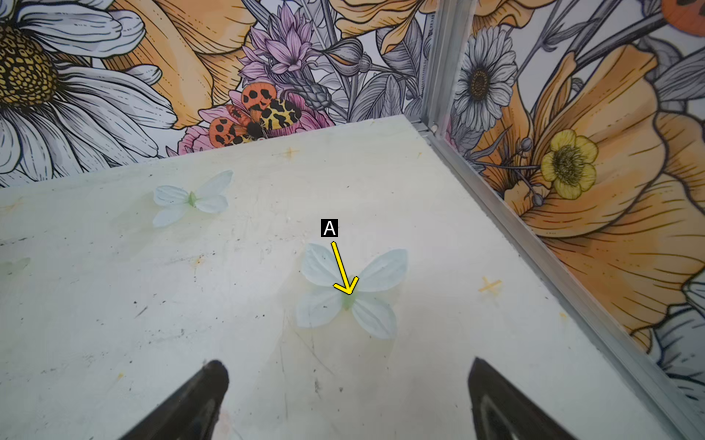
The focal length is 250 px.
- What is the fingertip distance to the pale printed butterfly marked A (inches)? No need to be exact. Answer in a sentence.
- Distance is 5 in.
